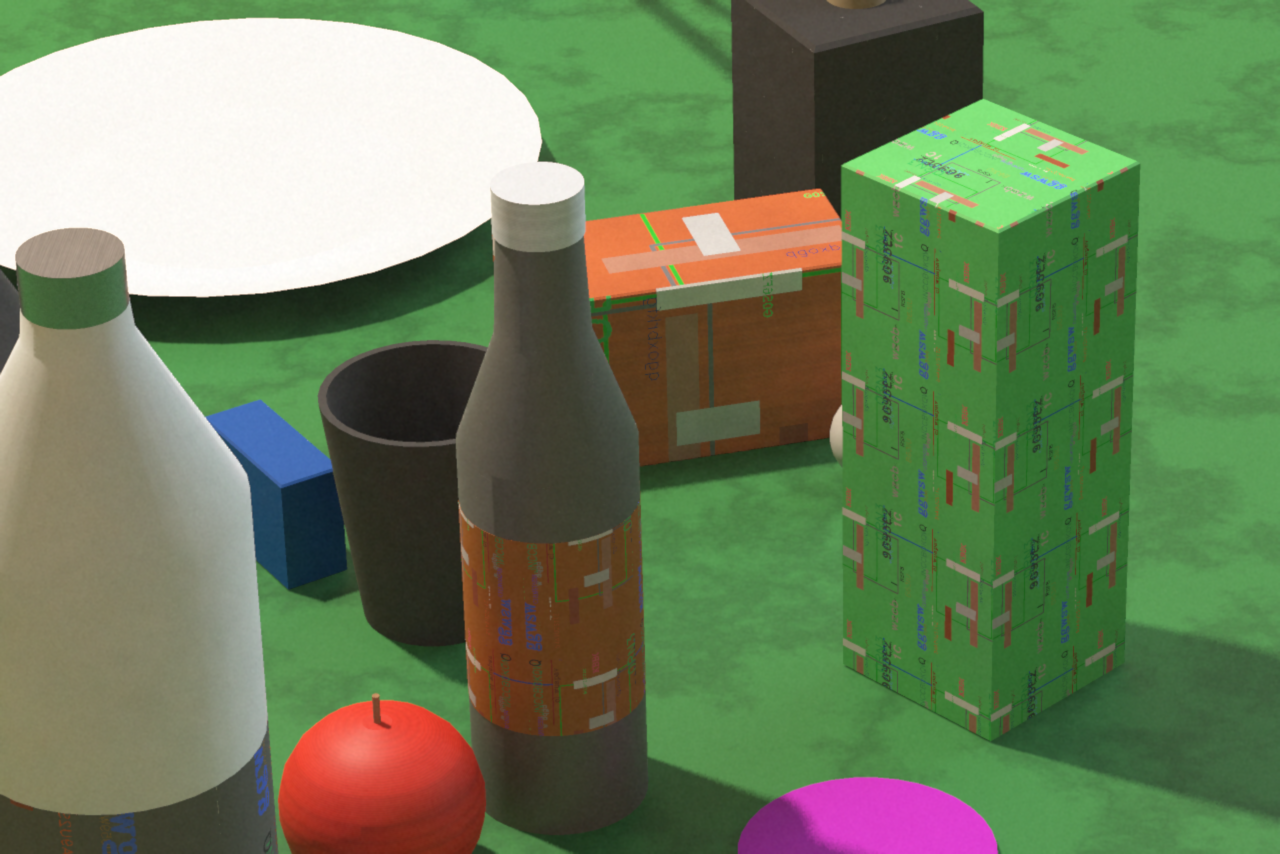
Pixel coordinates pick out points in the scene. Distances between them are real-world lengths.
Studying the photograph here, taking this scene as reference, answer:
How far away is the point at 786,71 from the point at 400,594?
323 millimetres

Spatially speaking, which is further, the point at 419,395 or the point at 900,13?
the point at 900,13

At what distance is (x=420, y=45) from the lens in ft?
6.771

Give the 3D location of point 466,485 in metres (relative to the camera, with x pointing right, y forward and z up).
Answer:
(-0.057, 1.515, -0.019)

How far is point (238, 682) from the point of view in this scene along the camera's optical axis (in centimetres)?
131.4

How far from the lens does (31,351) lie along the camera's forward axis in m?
1.271

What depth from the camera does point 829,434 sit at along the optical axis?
1790mm

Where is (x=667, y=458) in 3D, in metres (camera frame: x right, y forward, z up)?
(0.011, 1.777, -0.012)

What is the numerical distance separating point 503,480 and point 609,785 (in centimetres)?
12.5

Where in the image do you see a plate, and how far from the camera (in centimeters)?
(257, 150), 201.3 centimeters

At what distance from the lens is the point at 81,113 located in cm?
203.7

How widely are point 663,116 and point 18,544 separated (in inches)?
31.85

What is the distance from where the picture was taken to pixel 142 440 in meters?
1.274

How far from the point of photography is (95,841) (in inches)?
51.65

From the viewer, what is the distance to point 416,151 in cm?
200.5

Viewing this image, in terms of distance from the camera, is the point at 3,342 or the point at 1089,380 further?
the point at 1089,380

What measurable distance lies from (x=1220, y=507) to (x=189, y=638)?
566 millimetres

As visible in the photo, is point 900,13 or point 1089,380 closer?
point 1089,380
